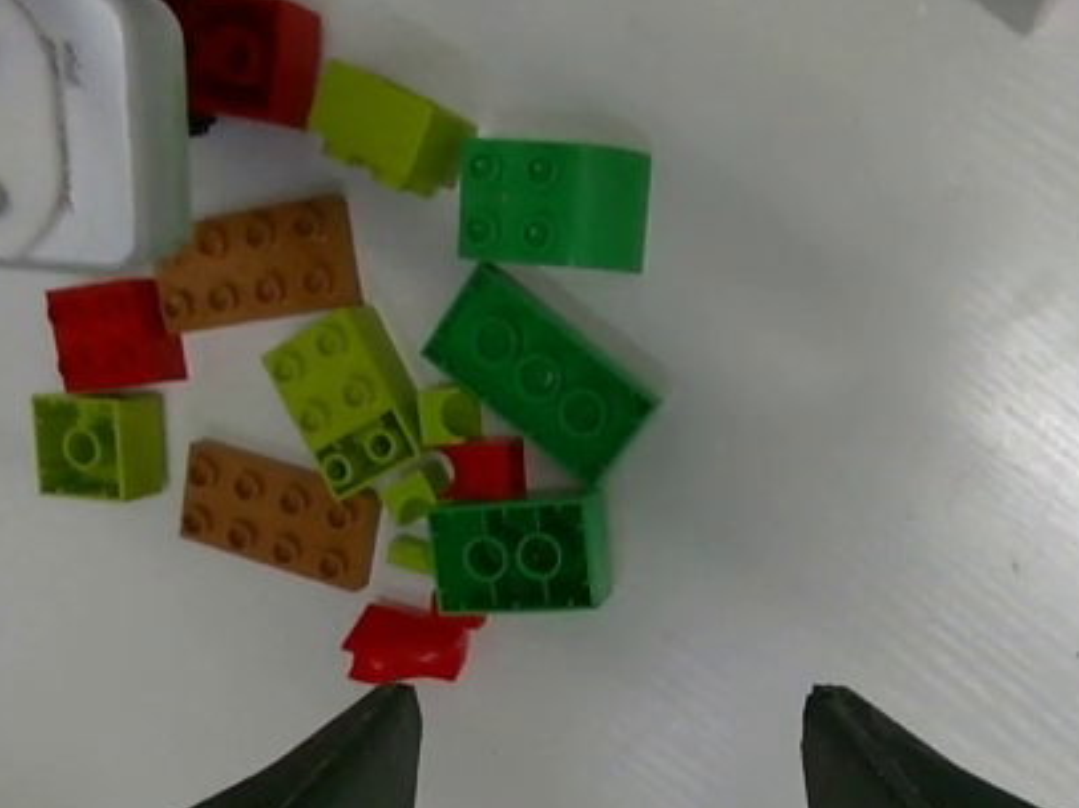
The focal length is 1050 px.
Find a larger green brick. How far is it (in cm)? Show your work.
Location: (506, 344)
Opposite edges: (452, 304), (626, 443)
Span in the image = sqrt((626 - 452)^2 + (443 - 304)^2) = 223 px
Actual span: about 6.3 cm
Distance = focal length * actual span / span in the image = 1050 * 6.3 / 223 = 29.7 cm
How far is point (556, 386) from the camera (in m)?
0.290
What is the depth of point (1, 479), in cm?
35.6
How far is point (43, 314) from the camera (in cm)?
33.7
